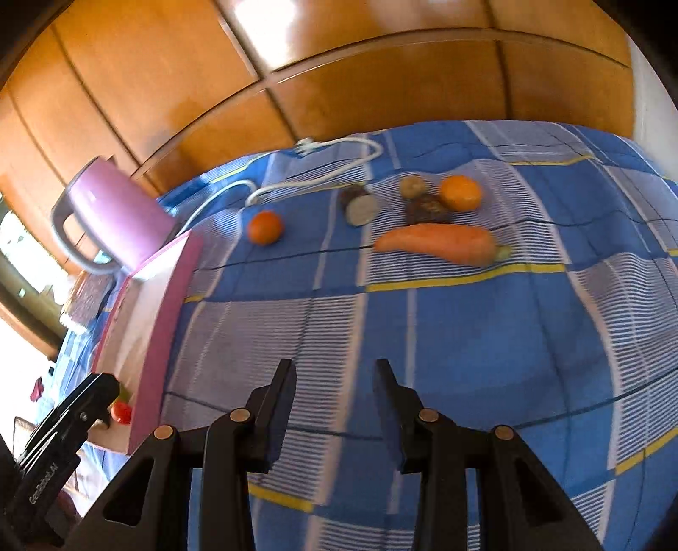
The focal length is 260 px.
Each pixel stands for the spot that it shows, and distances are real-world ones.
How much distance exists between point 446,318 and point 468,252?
47mm

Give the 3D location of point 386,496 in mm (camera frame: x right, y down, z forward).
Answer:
(27, 103, 101)

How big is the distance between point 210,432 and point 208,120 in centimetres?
51.7

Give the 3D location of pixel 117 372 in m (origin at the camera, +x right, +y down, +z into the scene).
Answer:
(-0.297, 0.107, 0.253)

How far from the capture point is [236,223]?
312 mm

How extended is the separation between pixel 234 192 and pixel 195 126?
0.588ft

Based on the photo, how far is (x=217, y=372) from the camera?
0.636 feet

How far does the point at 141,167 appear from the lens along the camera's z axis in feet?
1.452

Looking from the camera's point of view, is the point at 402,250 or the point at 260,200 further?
the point at 260,200

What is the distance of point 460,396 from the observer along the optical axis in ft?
0.404

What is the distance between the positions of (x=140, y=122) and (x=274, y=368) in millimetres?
583

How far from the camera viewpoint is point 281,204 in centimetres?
29.8

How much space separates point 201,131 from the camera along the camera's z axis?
0.385 metres

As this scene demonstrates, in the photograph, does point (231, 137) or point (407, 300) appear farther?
point (231, 137)

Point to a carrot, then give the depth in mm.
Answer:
[439, 243], 172 mm

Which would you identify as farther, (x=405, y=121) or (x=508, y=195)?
(x=405, y=121)

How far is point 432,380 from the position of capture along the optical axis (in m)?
0.136

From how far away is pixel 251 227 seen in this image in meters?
0.261
